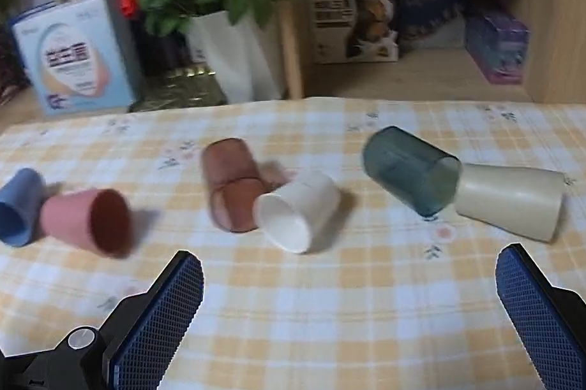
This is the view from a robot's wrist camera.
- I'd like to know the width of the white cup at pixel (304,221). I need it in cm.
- I'd put it at 5.7 cm.
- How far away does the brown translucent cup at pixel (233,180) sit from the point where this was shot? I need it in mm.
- Looks like 363 mm.
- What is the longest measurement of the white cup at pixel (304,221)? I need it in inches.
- 3.3 in end to end.
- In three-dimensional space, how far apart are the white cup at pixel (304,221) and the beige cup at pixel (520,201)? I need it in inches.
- Close to 7.9 in.
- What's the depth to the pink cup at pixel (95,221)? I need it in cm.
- I'd say 34.3 cm.
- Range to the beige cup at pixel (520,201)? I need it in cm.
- The beige cup at pixel (520,201) sits about 34.3 cm away.
